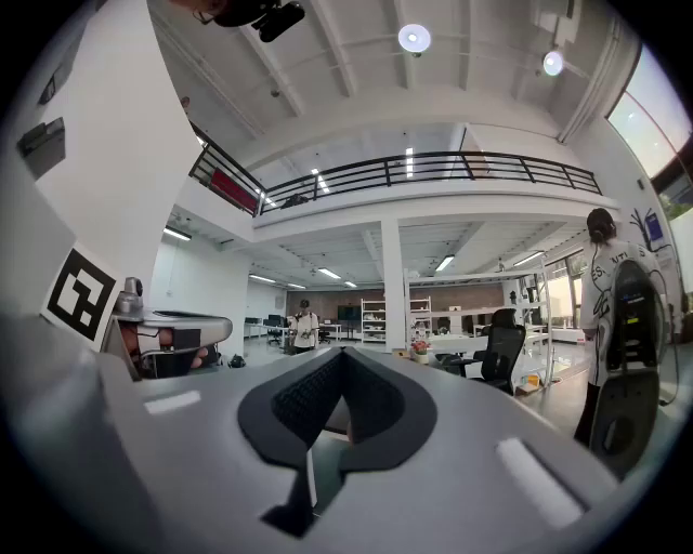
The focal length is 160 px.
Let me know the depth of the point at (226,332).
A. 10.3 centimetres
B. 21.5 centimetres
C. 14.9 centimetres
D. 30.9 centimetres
C
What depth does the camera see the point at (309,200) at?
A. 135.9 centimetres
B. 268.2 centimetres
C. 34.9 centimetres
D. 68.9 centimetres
B
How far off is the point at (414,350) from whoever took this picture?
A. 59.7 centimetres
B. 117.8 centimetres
B
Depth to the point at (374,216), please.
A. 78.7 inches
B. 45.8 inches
A
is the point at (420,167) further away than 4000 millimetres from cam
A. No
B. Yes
A
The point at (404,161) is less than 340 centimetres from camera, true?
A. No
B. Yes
B
